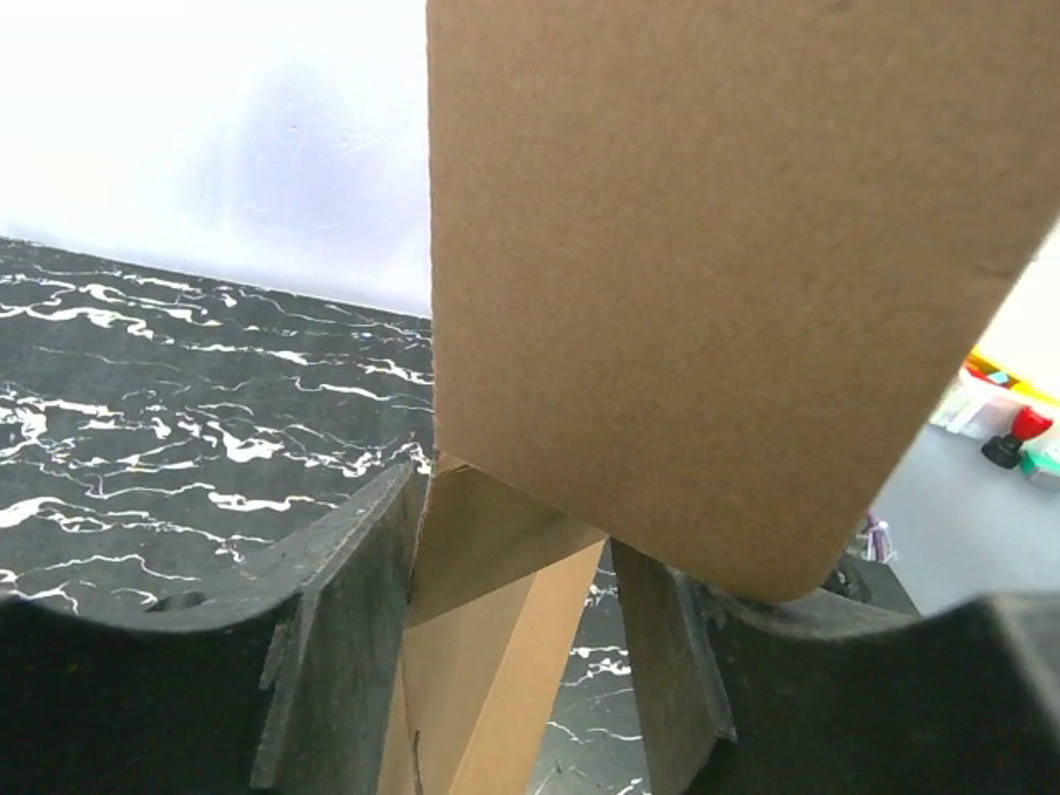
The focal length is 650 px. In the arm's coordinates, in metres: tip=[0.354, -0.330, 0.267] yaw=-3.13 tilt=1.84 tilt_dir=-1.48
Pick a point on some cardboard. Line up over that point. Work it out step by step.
Cardboard: at (734, 224)
Where the gripper would land: below the picture
Gap right in the picture ≈ 0.003 m
Gap up in the picture ≈ -0.046 m (as if seen from straight overhead; perspective puts the point's pixel above the landing spot)
Picture right, in the arm's axes = (cos(yaw), sin(yaw)) = (cos(-3.13), sin(-3.13)) = (-1.000, -0.012)
Picture up, in the arm's axes = (-sin(yaw), cos(yaw)) = (0.012, -1.000)
Move = gap right · picture right + gap up · picture up = 0.003 · (-1.000, -0.012) + (-0.046) · (0.012, -1.000) = (-0.004, 0.046) m
New position = tip + move = (0.354, -0.330) + (-0.004, 0.046) = (0.350, -0.284) m
Length of the move = √((-0.004)² + 0.046²) = 0.046 m
Lined up before the move (within 0.02 m)? 0.046 ≥ 0.02, so no
